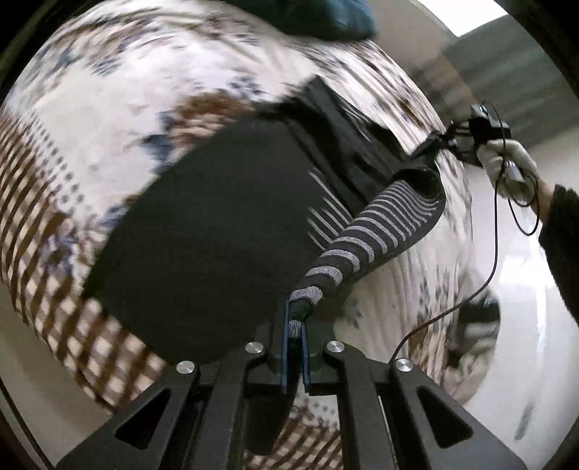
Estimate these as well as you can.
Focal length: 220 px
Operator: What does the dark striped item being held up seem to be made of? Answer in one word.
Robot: Fabric
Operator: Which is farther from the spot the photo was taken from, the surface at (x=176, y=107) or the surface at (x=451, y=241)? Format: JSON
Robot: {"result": "surface at (x=451, y=241)"}
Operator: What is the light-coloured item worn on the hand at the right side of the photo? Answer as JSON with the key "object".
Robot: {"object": "glove"}
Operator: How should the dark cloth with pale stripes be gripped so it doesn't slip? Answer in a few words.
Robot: Pinch the fabric firmly
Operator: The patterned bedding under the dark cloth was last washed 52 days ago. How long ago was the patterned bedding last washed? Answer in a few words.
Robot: 52 days ago
